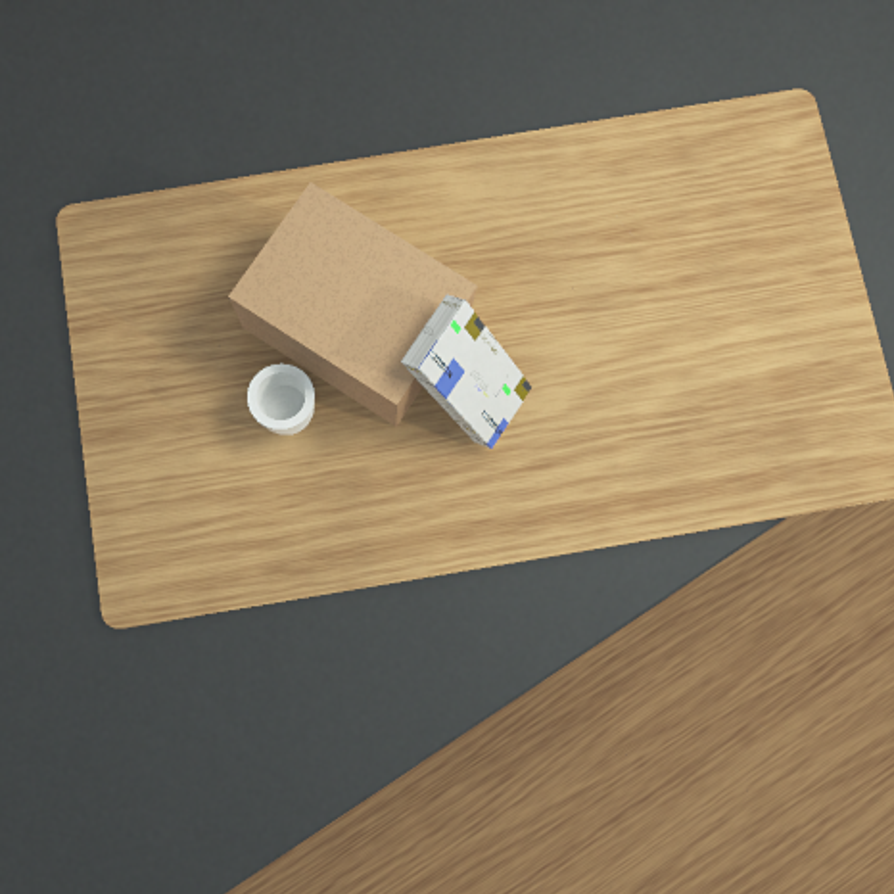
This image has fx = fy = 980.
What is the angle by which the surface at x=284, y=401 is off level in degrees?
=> 0°
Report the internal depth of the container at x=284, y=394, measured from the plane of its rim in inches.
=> 0.8 inches
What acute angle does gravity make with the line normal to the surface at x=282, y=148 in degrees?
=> 0°
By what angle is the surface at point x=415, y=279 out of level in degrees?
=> 0°
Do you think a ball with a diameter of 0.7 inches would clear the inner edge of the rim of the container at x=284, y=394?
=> yes
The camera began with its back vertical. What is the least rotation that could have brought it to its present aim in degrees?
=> 79°
